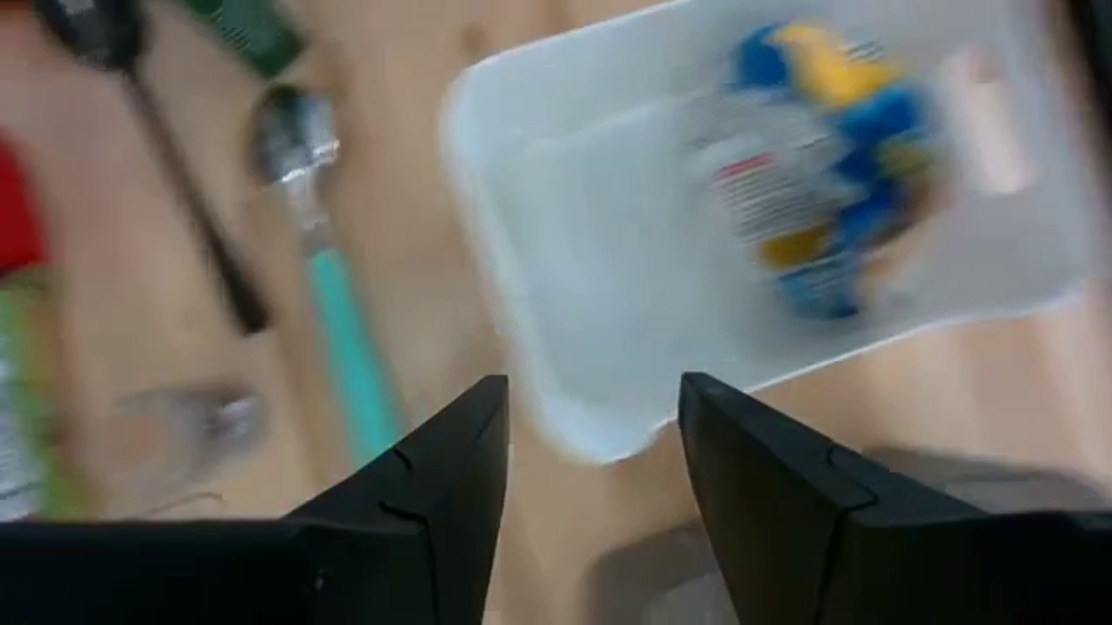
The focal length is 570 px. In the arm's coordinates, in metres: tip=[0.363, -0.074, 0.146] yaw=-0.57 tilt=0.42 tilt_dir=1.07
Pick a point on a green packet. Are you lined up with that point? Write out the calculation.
Green packet: pixel (261, 51)
Spot straight below the gripper: (585, 370)
Offset right in the image ≈ -0.149 m
Offset up in the image ≈ 0.145 m
Image right, in the arm's axes = (cos(yaw), sin(yaw)) = (cos(-0.57), sin(-0.57)) = (0.842, -0.540)
Image up, in the arm's axes = (-sin(yaw), cos(yaw)) = (0.540, 0.842)
Move = offset right × image right + offset up × image up = -0.149 × (0.842, -0.540) + 0.145 × (0.540, 0.842) = (-0.047, 0.203) m
New position = tip + move = (0.363, -0.074) + (-0.047, 0.203) = (0.316, 0.129) m
Length of the move = √((-0.047)² + 0.203²) = 0.208 m
Lined up (within 0.02 m)? 0.208 ≥ 0.02, so no
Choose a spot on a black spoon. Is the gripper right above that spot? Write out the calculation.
Black spoon: pixel (98, 26)
Spot straight below the gripper: (585, 370)
Offset right in the image ≈ -0.221 m
Offset up in the image ≈ 0.153 m
Image right, in the arm's axes = (cos(yaw), sin(yaw)) = (cos(-0.57), sin(-0.57)) = (0.842, -0.540)
Image up, in the arm's axes = (-sin(yaw), cos(yaw)) = (0.540, 0.842)
Move = offset right × image right + offset up × image up = -0.221 × (0.842, -0.540) + 0.153 × (0.540, 0.842) = (-0.103, 0.248) m
New position = tip + move = (0.363, -0.074) + (-0.103, 0.248) = (0.260, 0.174) m
Length of the move = √((-0.103)² + 0.248²) = 0.269 m
Lined up (within 0.02 m)? 0.269 ≥ 0.02, so no
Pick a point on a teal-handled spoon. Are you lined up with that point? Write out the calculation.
Teal-handled spoon: pixel (296, 144)
Spot straight below the gripper: (585, 370)
Offset right in the image ≈ -0.132 m
Offset up in the image ≈ 0.103 m
Image right, in the arm's axes = (cos(yaw), sin(yaw)) = (cos(-0.57), sin(-0.57)) = (0.842, -0.540)
Image up, in the arm's axes = (-sin(yaw), cos(yaw)) = (0.540, 0.842)
Move = offset right × image right + offset up × image up = -0.132 × (0.842, -0.540) + 0.103 × (0.540, 0.842) = (-0.056, 0.158) m
New position = tip + move = (0.363, -0.074) + (-0.056, 0.158) = (0.307, 0.084) m
Length of the move = √((-0.056)² + 0.158²) = 0.168 m
Lined up (within 0.02 m)? 0.168 ≥ 0.02, so no
